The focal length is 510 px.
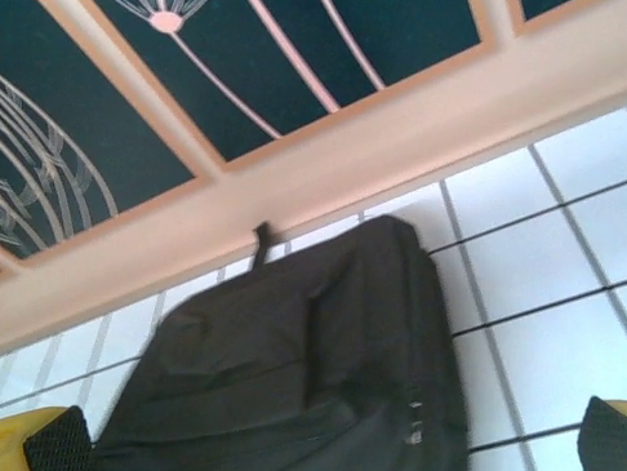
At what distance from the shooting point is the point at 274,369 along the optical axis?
0.404 metres

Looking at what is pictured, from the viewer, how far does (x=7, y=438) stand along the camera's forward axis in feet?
0.253

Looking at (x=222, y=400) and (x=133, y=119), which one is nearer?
(x=222, y=400)

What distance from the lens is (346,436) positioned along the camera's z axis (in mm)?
329

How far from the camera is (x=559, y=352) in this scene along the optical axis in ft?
1.278

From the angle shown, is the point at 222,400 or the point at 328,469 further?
the point at 222,400

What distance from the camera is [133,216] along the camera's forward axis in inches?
25.96

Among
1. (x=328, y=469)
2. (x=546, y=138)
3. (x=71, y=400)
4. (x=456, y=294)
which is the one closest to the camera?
(x=328, y=469)

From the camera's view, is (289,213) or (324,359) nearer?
(324,359)

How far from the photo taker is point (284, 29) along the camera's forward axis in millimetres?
495

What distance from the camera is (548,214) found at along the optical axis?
475 mm

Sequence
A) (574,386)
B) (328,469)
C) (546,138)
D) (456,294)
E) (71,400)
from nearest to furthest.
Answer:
(328,469)
(574,386)
(456,294)
(546,138)
(71,400)

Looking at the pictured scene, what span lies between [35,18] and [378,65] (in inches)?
13.09

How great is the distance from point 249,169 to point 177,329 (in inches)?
8.08

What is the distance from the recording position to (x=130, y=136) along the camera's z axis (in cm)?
57.6

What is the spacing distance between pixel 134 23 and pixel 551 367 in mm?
477

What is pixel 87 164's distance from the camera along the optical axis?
603mm

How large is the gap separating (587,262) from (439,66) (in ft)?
0.795

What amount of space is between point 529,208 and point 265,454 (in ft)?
1.091

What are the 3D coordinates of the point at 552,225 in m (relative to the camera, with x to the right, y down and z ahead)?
(0.221, -0.009, 0.465)

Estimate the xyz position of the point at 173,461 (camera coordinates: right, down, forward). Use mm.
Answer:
(-108, 175, 391)

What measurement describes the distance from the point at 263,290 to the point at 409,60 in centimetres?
27.5

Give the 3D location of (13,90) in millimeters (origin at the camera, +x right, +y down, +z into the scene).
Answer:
(-313, -151, 536)
